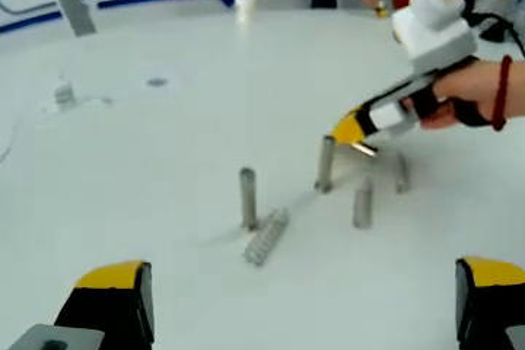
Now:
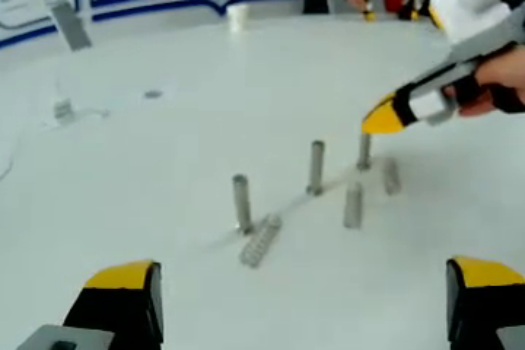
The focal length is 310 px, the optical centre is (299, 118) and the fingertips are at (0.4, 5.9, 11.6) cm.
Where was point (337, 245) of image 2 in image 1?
[344, 244]
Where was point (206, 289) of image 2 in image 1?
[207, 287]
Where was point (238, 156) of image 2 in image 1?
[243, 149]
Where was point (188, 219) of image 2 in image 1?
[191, 213]
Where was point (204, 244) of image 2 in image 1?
[206, 240]
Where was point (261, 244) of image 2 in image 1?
[267, 241]
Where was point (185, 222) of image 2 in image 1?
[187, 216]
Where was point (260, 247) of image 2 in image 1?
[266, 244]
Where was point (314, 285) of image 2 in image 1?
[321, 285]
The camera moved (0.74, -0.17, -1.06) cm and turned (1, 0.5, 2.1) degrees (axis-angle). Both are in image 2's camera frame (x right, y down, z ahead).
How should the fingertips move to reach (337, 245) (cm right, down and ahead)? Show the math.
Same point in image 1: (344, 244)
Lens distortion: too large to triangulate
Depth ≈ 24.6 cm
Right of the camera ≈ 3.3 cm
Down from the camera ≈ 10.8 cm
From the fingertips = (right, down, depth) - fingertips = (3.3, 10.8, 24.6) - (0.4, 5.9, 11.6) = (2.9, 4.9, 13.0) cm
Would the fingertips close on that exact spot? no
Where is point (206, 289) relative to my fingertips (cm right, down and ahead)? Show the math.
Same point in image 1: (207, 287)
Lens distortion: too large to triangulate
Depth ≈ 19.9 cm
Right of the camera ≈ -6.9 cm
Down from the camera ≈ 12.8 cm
From the fingertips = (right, down, depth) - fingertips = (-6.9, 12.8, 19.9) - (0.4, 5.9, 11.6) = (-7.3, 6.9, 8.3) cm
Would the fingertips close on that exact spot? no
